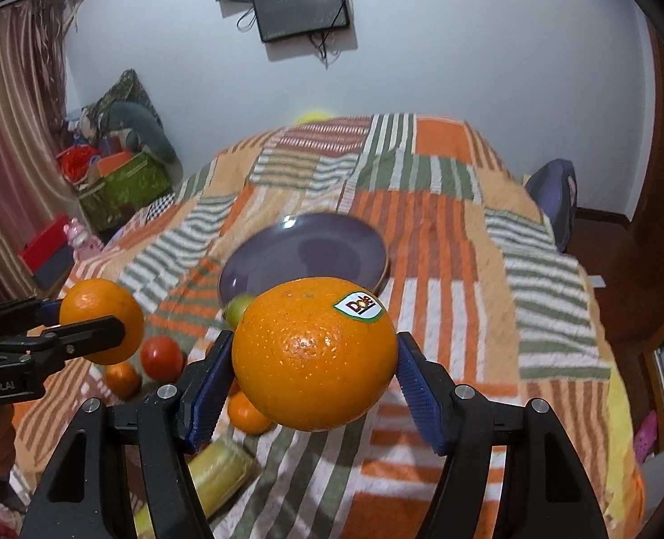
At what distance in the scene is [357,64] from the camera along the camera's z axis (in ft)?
3.195

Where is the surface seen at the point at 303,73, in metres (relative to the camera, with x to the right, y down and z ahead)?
(-0.116, -0.891, 1.034)

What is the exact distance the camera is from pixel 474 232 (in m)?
0.350

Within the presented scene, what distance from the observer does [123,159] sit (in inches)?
44.06

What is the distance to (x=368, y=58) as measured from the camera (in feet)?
3.102

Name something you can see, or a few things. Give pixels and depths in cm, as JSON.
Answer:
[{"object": "tomato", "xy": [162, 357], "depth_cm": 21.4}]

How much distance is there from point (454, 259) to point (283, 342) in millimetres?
249

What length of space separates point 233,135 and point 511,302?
1.465 metres

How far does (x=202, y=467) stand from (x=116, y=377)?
0.147 metres

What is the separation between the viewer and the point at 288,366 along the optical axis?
0.272 feet

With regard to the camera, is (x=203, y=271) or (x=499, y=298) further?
(x=203, y=271)

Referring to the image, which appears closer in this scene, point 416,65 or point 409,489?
point 409,489

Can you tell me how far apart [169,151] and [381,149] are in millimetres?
1385

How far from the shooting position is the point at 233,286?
11.79 inches

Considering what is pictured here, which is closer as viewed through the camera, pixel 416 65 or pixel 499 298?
pixel 499 298

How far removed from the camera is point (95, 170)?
98.1 cm

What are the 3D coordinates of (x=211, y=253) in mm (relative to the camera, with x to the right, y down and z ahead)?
(-164, -22, 352)

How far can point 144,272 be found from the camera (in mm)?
353
